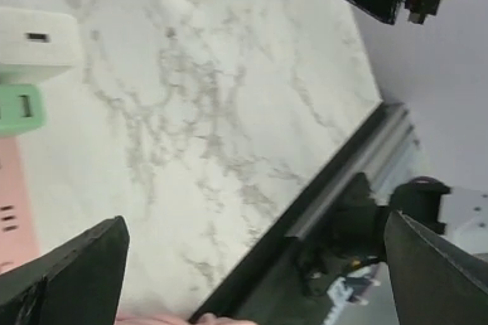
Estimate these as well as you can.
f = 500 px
If the gripper shifted slightly right, as seen from its camera, would its distance to the white adapter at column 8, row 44 become larger or smaller?
larger
If the photo were flipped vertically, which side would the white adapter be on, right or left?
left
